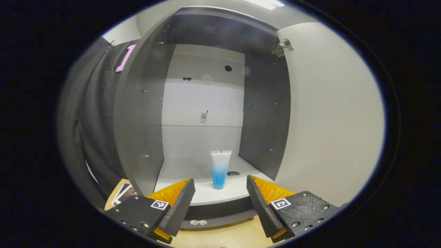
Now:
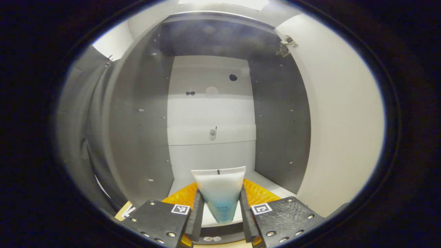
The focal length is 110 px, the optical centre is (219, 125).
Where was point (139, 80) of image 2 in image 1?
[147, 65]
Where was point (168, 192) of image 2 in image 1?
[158, 171]
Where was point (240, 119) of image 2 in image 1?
[229, 107]
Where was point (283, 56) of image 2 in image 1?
[278, 56]
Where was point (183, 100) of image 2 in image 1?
[180, 84]
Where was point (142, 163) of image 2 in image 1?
[142, 138]
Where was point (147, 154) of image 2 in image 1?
[146, 130]
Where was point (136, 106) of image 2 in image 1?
[142, 87]
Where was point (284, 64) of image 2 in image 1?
[277, 63]
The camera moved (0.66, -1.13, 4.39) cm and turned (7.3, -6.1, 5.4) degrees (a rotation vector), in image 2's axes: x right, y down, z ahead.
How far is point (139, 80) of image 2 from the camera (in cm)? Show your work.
Same point in image 1: (147, 65)
Lens distortion: too large to triangulate
Estimated depth ~ 15.4 cm
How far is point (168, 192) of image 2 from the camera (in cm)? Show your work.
Same point in image 1: (158, 171)
Lens distortion: too large to triangulate
Estimated depth ~ 26.8 cm
